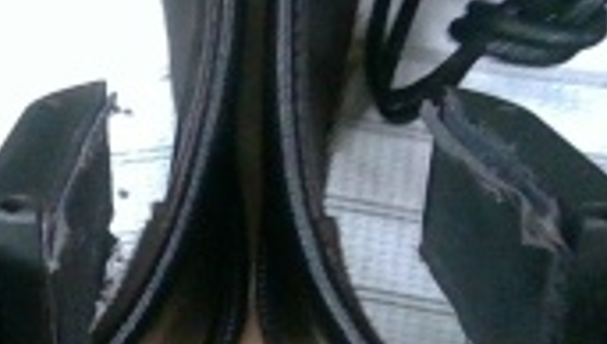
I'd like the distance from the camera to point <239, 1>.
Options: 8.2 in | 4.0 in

4.0 in

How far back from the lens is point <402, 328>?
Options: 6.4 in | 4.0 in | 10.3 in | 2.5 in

6.4 in

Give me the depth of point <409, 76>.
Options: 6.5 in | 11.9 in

6.5 in

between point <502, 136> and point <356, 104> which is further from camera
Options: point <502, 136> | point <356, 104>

point <356, 104>

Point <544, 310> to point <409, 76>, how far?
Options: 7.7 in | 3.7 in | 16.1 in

3.7 in

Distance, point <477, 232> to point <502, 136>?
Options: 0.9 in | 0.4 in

0.4 in

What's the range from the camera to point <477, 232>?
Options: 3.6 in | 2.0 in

3.6 in

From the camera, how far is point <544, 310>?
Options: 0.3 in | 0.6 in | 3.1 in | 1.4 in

3.1 in

